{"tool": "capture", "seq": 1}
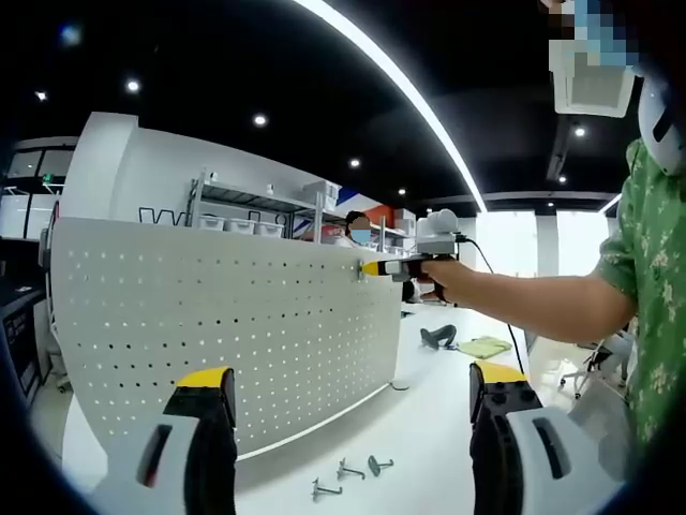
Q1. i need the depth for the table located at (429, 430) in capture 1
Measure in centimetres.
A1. 36 cm

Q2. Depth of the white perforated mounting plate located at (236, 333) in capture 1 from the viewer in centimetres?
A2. 27 cm

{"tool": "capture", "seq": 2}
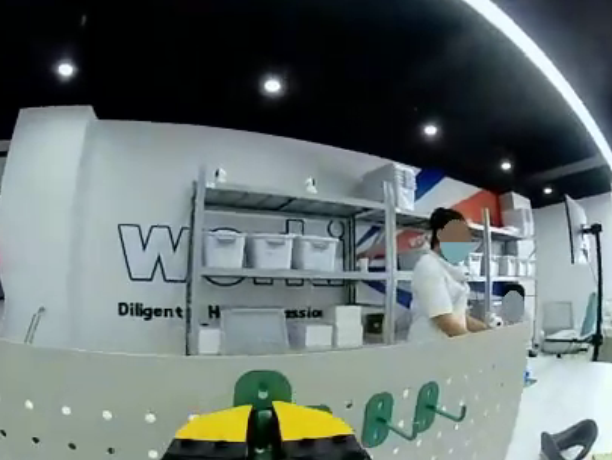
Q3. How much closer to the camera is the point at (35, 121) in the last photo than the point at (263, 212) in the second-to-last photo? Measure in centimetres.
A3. 104 cm

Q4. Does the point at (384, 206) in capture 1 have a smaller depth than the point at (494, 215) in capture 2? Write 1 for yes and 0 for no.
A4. 0

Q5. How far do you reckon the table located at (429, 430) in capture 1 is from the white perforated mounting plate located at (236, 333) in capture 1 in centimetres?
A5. 42 cm

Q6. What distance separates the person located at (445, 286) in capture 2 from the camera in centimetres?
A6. 145 cm

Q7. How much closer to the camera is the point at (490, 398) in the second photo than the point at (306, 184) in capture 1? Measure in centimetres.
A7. 292 cm

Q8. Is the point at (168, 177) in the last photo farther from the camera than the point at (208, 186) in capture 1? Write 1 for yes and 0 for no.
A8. 1

